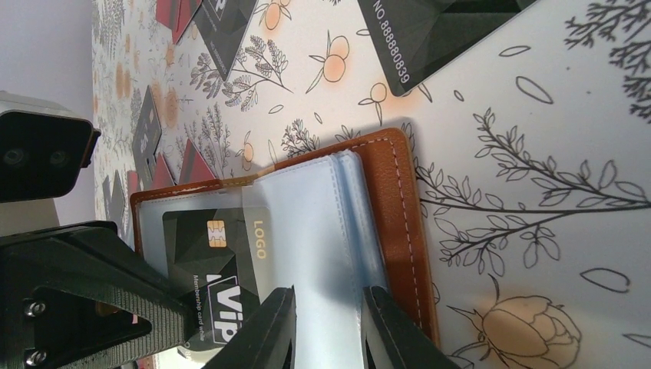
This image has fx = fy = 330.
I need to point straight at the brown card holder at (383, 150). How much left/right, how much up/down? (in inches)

Move the gripper 0.5 inches to the right and 1.6 inches up.

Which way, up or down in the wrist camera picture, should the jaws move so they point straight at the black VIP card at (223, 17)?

Go up to aim at the black VIP card at (223, 17).

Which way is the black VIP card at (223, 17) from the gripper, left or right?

I'd say left.

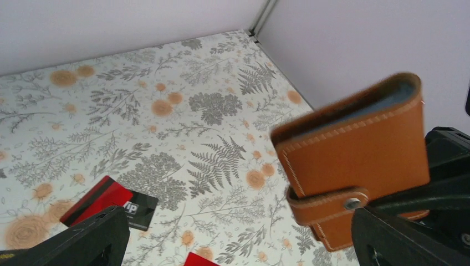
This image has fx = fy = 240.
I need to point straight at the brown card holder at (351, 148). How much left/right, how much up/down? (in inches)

Move the gripper 2.1 inches to the right and 0.6 inches up.

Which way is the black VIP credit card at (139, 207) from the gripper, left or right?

I'd say left.

